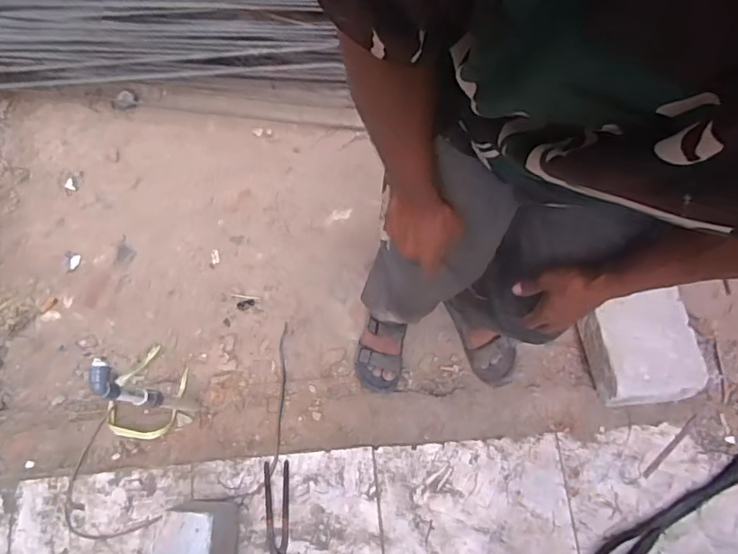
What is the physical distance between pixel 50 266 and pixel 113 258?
0.162m

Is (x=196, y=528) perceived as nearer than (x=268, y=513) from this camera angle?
Yes

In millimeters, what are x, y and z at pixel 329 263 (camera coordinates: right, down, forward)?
(-99, -31, 1297)

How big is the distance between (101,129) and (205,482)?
94.5 cm

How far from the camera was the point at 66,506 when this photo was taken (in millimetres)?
1090

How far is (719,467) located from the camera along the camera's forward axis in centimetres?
108.8

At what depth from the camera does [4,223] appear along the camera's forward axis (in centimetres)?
131.1

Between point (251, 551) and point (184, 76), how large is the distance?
3.793ft

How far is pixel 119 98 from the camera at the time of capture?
139.9 cm

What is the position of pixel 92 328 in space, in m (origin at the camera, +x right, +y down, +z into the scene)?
(-0.683, 0.128, 1.275)

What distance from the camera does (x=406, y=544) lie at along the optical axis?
1060mm

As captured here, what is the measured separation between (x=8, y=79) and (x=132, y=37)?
319 mm

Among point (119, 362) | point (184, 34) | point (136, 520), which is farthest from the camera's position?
point (184, 34)

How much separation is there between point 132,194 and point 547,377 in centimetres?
111.8

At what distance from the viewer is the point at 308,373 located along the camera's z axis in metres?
1.242

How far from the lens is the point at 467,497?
1091 millimetres

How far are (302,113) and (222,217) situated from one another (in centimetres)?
35.1

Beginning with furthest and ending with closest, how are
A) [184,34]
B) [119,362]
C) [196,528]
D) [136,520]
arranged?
[184,34]
[119,362]
[136,520]
[196,528]

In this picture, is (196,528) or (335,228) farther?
(335,228)

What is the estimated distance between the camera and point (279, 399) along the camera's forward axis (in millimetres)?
1207

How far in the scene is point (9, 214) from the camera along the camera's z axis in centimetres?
132.0

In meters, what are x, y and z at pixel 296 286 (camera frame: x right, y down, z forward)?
(-0.181, 0.024, 1.292)

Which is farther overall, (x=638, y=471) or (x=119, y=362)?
(x=119, y=362)
